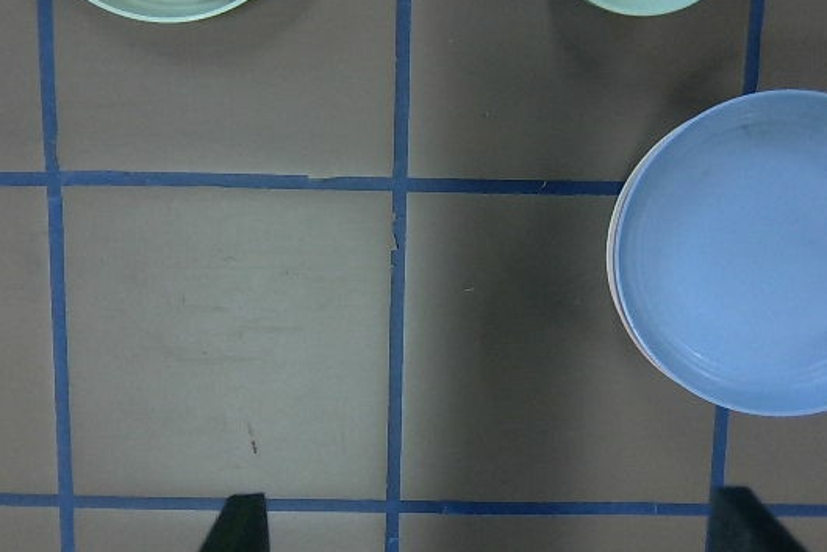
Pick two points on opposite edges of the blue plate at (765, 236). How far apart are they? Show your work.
Actual size ~ 21.8 cm
Edges: (766, 93), (766, 413)
Size in the image = 413 - 93 = 320 px
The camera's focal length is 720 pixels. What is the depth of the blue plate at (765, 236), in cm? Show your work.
Distance = focal length * actual size / size in the image = 720 * 21.8 / 320 = 49.0 cm
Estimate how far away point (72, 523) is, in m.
0.54
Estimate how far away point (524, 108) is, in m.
0.50
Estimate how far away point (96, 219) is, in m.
0.51
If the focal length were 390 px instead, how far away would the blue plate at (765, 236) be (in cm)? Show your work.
Distance = focal length * actual size / size in the image = 390 * 21.8 / 320 = 26.6 cm
